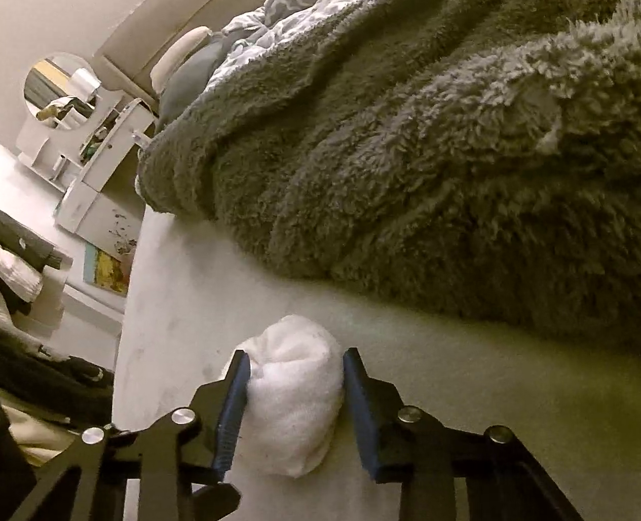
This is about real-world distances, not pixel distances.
> What distance separates the spot at pixel column 466, row 295 from the spot at pixel column 502, row 388? A rough figure will do.
0.04 m.
> What distance separates the spot at pixel column 199, row 384 from the spot at pixel column 431, row 138? A rough figure will do.
0.20 m.
> What distance separates the spot at pixel column 211, row 501 from the bed at column 516, row 382? A rough figure will do.
0.12 m.
> What distance separates the spot at pixel column 508, row 382 from the spot at pixel column 235, row 42? A rough figure will do.
1.09 m.
> i need the depth for the bed at column 516, row 382
A rough figure will do.
0.08 m.
